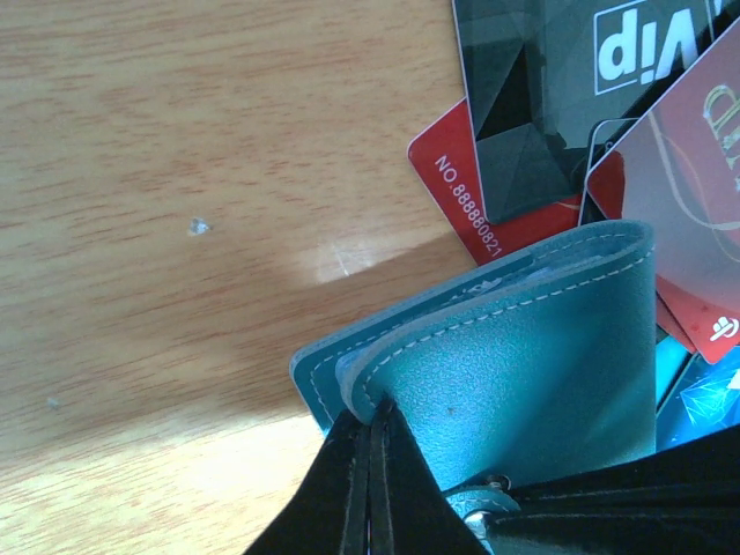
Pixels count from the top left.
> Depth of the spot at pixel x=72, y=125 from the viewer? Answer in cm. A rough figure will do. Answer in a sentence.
The spot at pixel x=72, y=125 has a depth from the camera of 7 cm.
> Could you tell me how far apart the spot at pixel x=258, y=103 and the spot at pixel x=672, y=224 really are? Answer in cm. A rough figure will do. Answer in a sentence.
The straight-line distance between the spot at pixel x=258, y=103 and the spot at pixel x=672, y=224 is 10 cm.
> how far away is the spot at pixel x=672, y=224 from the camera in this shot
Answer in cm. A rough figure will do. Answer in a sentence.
In camera coordinates, the spot at pixel x=672, y=224 has a depth of 11 cm.
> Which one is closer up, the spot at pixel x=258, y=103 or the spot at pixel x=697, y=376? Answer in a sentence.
Between the spot at pixel x=258, y=103 and the spot at pixel x=697, y=376, the one that comes first in depth is the spot at pixel x=258, y=103.
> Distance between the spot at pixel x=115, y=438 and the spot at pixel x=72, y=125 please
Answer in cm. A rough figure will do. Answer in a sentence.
Measured point to point, the spot at pixel x=115, y=438 and the spot at pixel x=72, y=125 are 6 cm apart.
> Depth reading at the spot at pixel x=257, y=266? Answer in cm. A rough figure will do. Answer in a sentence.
From where the picture was taken, the spot at pixel x=257, y=266 is about 9 cm away.
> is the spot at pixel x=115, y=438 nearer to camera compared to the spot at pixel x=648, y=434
yes
